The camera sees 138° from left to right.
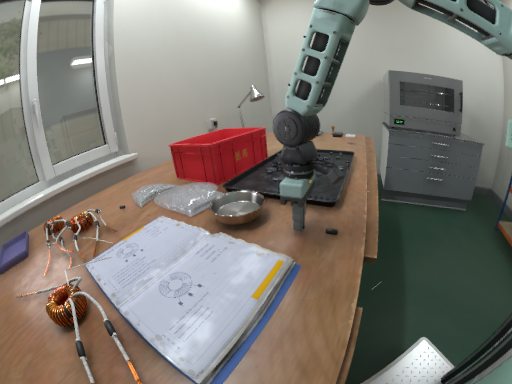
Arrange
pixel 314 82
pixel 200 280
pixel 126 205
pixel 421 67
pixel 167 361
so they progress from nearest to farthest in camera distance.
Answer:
pixel 167 361 < pixel 314 82 < pixel 200 280 < pixel 126 205 < pixel 421 67

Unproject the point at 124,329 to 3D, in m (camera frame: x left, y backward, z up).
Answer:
(0.221, -0.257, -0.231)

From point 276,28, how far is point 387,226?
107.99 inches

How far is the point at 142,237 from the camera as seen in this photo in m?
0.494

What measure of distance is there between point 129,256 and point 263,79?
106.34 inches

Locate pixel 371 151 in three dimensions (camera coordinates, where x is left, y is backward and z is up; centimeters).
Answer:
(-69.2, -113.3, 24.3)

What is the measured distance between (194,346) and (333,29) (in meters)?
0.503

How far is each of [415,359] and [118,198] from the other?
4.760ft

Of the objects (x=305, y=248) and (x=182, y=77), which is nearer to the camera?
(x=305, y=248)

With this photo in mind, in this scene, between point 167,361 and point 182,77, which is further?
point 182,77

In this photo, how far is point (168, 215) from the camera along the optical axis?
626 millimetres

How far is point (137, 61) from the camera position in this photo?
1.033 metres

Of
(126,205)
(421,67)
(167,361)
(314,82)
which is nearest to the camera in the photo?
(167,361)

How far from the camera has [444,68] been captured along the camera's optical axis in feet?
4.958

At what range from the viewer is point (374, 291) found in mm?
1052

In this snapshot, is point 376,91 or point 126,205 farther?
point 376,91

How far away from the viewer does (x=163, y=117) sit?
4.343 feet

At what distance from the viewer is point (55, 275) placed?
0.355m

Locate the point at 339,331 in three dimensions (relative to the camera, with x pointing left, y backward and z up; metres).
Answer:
(-0.120, -0.244, -0.200)

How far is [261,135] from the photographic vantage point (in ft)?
3.321

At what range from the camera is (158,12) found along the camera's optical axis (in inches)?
40.57

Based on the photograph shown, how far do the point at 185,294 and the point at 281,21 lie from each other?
10.273ft

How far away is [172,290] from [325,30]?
19.37 inches
